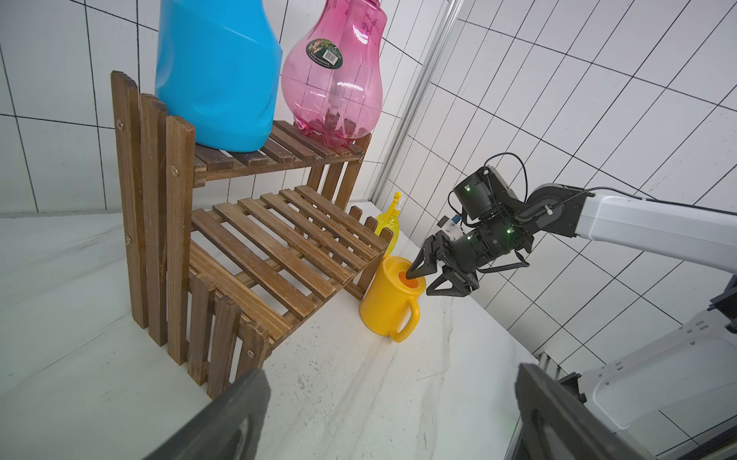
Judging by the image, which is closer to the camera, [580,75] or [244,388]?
[244,388]

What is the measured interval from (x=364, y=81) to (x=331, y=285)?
25.5 cm

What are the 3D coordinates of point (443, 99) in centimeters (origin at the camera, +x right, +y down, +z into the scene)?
(19.0, -37.2, 78.4)

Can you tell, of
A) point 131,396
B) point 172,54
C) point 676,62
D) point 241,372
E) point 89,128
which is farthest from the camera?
point 676,62

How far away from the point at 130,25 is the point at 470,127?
720mm

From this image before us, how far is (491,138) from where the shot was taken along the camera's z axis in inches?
28.15

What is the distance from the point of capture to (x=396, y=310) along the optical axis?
0.460 meters

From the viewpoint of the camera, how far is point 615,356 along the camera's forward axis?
23.77 inches

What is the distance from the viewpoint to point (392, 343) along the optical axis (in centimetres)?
49.8

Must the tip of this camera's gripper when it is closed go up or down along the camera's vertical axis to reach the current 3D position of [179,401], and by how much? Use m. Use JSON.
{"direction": "down", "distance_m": 0.134}

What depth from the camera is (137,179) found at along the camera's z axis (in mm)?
235

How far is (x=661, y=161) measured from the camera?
0.523m

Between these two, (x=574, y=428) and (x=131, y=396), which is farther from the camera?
(x=131, y=396)

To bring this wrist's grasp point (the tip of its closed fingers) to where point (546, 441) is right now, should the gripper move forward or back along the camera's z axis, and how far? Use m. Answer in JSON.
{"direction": "back", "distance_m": 0.018}

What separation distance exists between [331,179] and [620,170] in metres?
0.618

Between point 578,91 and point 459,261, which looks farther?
point 578,91

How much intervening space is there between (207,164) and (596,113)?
0.748 metres

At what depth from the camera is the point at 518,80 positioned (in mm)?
662

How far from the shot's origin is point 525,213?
345 millimetres

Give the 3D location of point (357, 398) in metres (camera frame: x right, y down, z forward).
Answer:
(-0.036, 0.238, 0.391)

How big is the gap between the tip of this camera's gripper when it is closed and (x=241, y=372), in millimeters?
226

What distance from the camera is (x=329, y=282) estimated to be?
0.332 metres

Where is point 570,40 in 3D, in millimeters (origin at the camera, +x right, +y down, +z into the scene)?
(432, -408, 590)

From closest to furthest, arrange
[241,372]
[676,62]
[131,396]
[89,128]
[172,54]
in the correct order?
[172,54], [241,372], [131,396], [89,128], [676,62]

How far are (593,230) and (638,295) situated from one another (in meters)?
0.416

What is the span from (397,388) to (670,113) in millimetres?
718

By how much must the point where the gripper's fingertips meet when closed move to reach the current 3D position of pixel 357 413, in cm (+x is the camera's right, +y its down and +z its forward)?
(-3.5, 19.8, 27.8)
